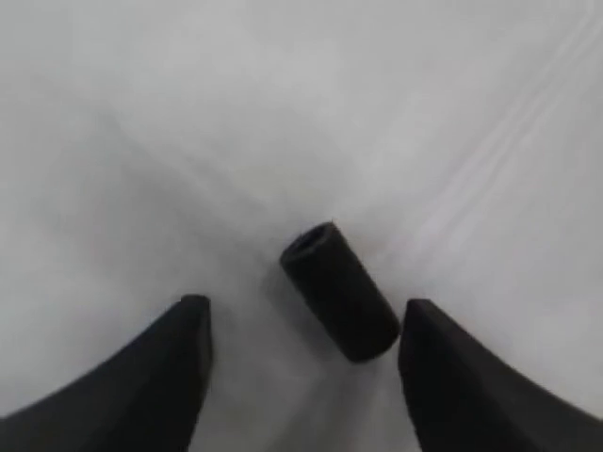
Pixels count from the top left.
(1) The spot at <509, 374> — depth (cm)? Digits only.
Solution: 8.7
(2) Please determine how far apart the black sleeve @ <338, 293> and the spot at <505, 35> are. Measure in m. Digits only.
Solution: 0.091
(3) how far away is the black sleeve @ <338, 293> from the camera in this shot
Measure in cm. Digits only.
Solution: 10.9
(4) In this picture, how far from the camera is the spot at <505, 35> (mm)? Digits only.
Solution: 137
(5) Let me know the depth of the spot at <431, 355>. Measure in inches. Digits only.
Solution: 4.1
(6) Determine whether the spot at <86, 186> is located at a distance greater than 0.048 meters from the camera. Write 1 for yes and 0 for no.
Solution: 1
